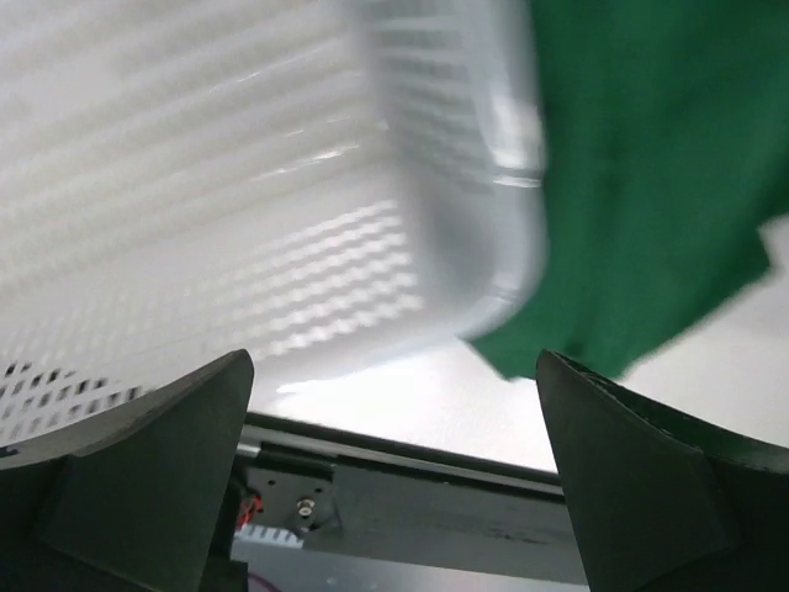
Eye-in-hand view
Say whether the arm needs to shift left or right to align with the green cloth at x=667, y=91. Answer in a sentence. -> To grasp the green cloth at x=667, y=91, the jaws have to slide right.
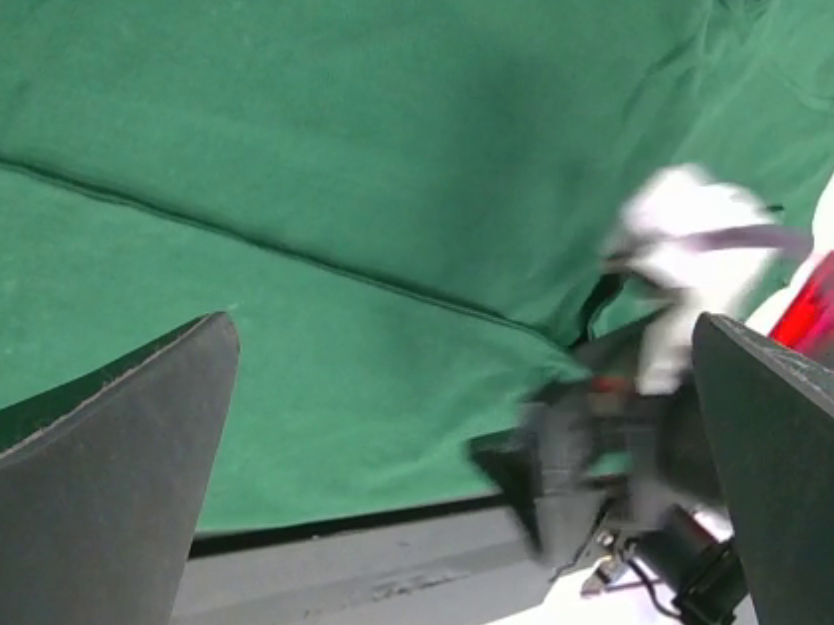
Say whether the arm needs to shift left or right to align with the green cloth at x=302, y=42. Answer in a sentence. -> To grasp the green cloth at x=302, y=42, the jaws have to slide left.
